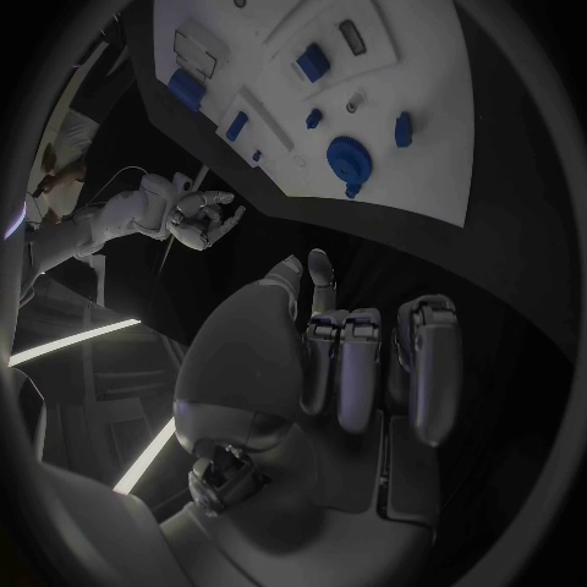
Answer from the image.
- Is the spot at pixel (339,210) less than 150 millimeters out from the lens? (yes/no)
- no
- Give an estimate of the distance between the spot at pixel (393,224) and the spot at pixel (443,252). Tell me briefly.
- 96 millimeters or so.
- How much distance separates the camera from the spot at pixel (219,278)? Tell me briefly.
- Around 967 millimeters.
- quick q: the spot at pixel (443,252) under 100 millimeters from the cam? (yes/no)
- no
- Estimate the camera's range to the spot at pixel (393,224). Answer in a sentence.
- The depth is 251 millimeters.
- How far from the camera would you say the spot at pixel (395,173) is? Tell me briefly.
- Approximately 159 millimeters.
